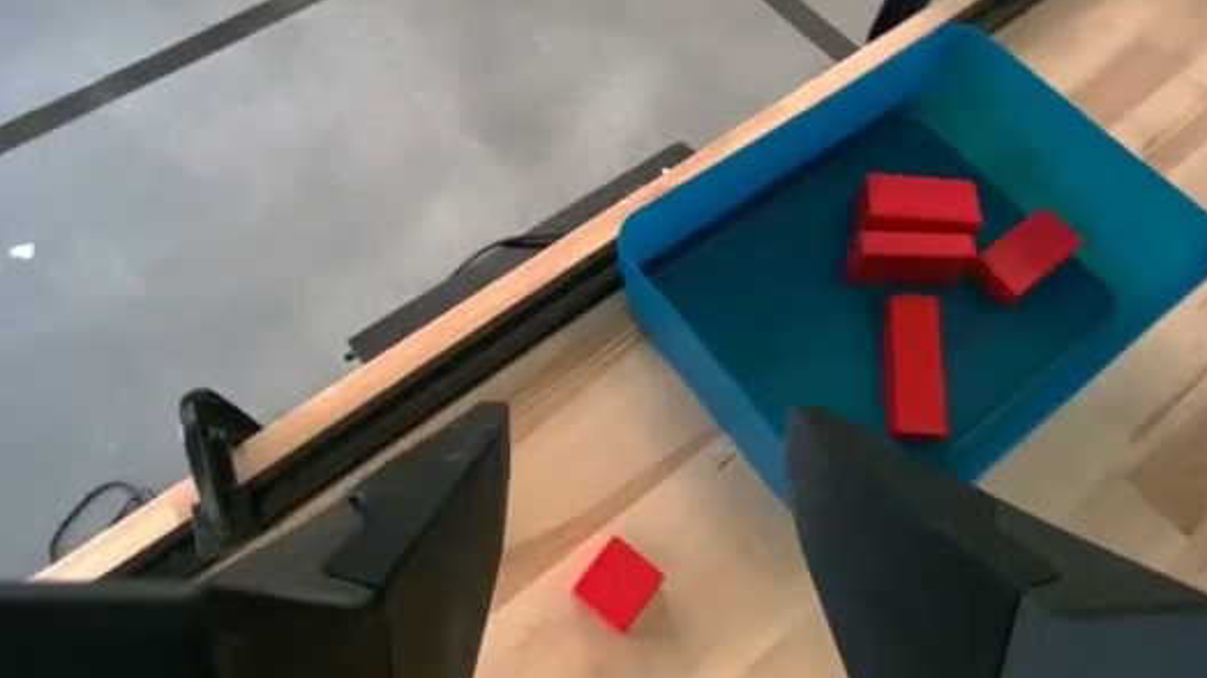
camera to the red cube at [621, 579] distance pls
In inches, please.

The estimated depth of the red cube at [621, 579] from the camera is 12.6 inches.

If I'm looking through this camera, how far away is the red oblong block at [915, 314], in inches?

The estimated depth of the red oblong block at [915, 314] from the camera is 15.4 inches.

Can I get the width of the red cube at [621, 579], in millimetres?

In reality, the red cube at [621, 579] is 28 millimetres wide.

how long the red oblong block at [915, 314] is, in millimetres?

The physical length of the red oblong block at [915, 314] comes to roughly 76 millimetres.

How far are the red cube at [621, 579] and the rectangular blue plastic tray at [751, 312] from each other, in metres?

Going straight from the red cube at [621, 579] to the rectangular blue plastic tray at [751, 312] covers 0.161 metres.

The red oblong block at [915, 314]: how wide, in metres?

From the image, the width of the red oblong block at [915, 314] is estimated at 0.029 metres.

